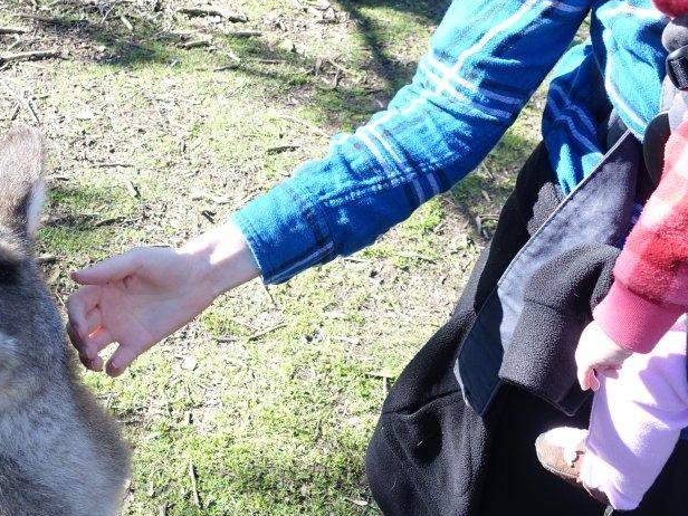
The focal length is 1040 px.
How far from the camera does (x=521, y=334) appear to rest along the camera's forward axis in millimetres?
1459

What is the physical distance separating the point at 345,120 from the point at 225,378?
134cm

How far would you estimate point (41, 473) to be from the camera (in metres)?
2.09

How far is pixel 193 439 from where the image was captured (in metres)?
2.84

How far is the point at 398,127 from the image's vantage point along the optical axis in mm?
1609

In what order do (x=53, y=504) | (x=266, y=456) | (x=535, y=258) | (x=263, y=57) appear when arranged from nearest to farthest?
1. (x=535, y=258)
2. (x=53, y=504)
3. (x=266, y=456)
4. (x=263, y=57)

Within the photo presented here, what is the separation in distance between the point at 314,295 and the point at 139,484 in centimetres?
86

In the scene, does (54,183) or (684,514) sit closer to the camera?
(684,514)

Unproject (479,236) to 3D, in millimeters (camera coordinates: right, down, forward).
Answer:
(467, -77, 3569)

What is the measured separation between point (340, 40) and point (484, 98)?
295 centimetres

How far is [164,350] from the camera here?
3.07 m

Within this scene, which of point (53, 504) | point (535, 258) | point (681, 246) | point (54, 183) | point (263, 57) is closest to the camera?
point (681, 246)

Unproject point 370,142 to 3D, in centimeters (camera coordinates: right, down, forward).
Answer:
(4, -18, 161)

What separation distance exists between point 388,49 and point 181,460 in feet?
7.32

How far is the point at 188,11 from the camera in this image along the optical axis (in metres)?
4.46

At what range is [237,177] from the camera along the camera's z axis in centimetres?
367

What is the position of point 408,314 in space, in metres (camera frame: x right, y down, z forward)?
(0.20, 0.17, 3.28)

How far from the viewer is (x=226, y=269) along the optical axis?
1.68 metres

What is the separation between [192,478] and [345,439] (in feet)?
1.41

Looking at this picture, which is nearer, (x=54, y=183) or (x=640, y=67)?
(x=640, y=67)

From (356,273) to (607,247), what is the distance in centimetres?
202

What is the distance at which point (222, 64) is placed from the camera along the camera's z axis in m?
4.21
